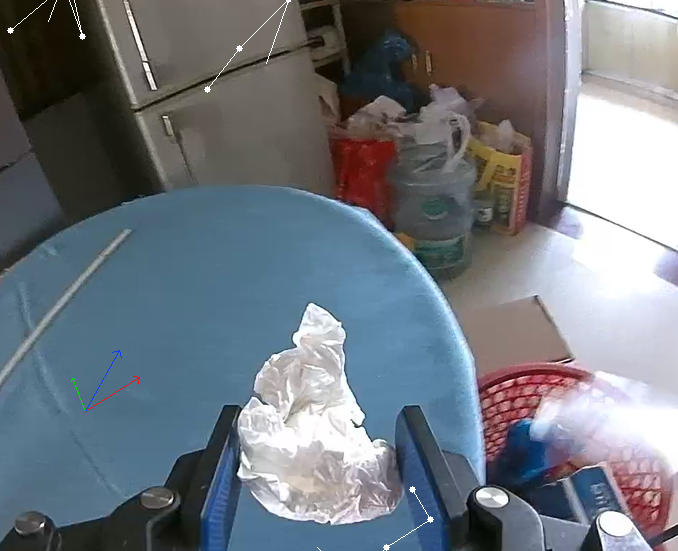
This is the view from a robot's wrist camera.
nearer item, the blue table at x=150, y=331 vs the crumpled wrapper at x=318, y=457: The crumpled wrapper.
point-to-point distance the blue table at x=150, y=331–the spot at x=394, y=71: 1377 millimeters.
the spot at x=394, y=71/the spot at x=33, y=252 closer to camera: The spot at x=33, y=252.
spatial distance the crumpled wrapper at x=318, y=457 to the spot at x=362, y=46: 1710 millimeters.
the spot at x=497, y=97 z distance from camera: 1292 millimeters.
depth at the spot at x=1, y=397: 379 millimeters.
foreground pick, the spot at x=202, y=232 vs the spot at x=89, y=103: The spot at x=202, y=232.
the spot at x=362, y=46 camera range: 1519 millimeters.
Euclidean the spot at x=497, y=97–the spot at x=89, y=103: 1370 millimeters.
